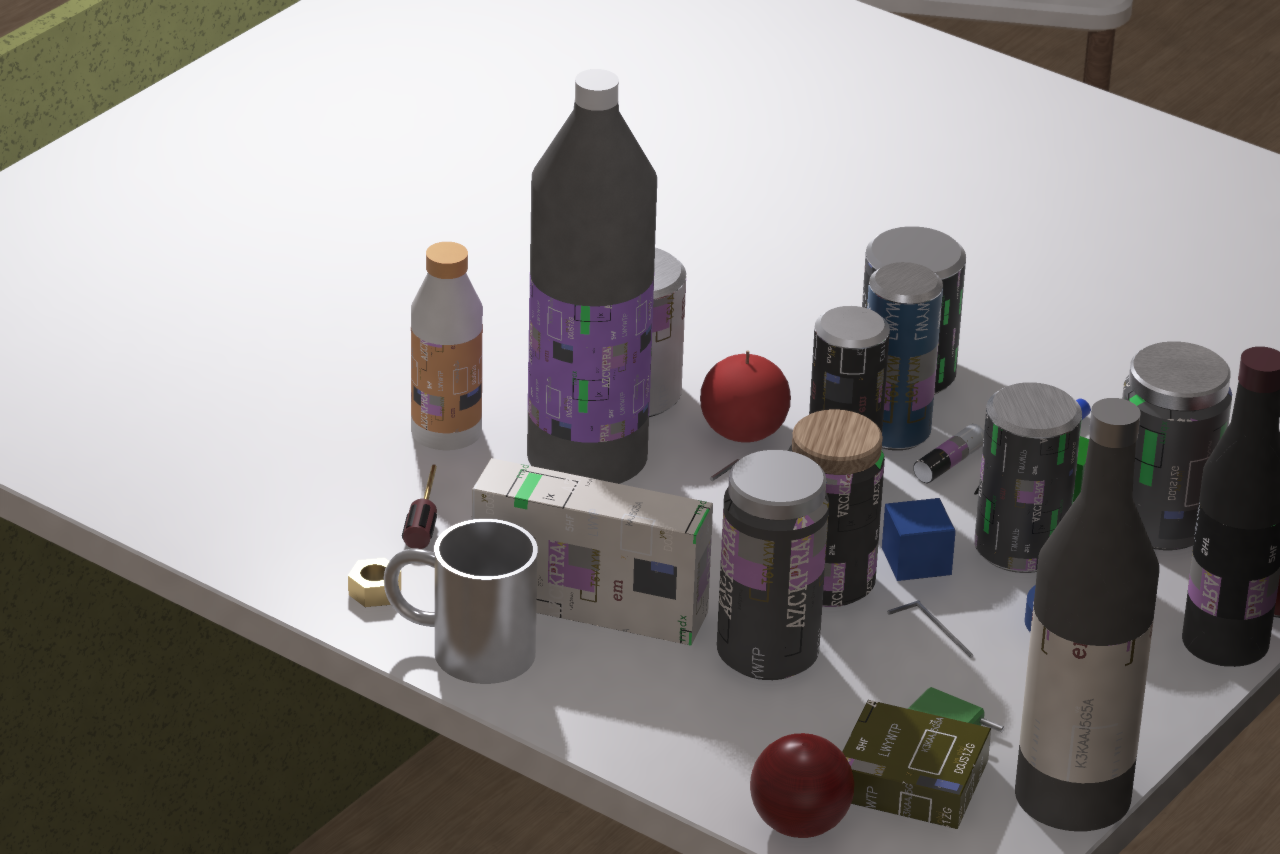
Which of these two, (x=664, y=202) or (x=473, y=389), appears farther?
(x=664, y=202)

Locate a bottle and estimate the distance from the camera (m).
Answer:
[446,352], 2.948 m

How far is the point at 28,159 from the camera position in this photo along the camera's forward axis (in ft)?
10.894

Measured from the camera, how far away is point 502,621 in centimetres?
274.2

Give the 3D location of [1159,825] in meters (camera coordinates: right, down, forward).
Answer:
(0.519, 0.398, 4.119)

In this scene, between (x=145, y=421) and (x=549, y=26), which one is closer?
(x=145, y=421)

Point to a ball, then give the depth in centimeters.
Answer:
(802, 785), 260.3 centimeters

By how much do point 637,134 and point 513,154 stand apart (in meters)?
0.107

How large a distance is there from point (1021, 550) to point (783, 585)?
0.225 metres

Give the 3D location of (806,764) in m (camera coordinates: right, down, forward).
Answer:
(0.105, 0.213, 2.607)

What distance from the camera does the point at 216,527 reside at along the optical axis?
2.908 m

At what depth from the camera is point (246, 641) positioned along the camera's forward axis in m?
3.847

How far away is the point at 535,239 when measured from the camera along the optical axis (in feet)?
9.428

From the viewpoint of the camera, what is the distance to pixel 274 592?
2847 mm

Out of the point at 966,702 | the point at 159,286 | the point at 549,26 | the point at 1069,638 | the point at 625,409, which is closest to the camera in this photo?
the point at 1069,638

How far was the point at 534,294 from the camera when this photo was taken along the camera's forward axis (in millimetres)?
2899

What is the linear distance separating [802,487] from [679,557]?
11.1 centimetres

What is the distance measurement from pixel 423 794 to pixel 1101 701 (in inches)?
63.83

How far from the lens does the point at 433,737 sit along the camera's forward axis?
419.7 cm
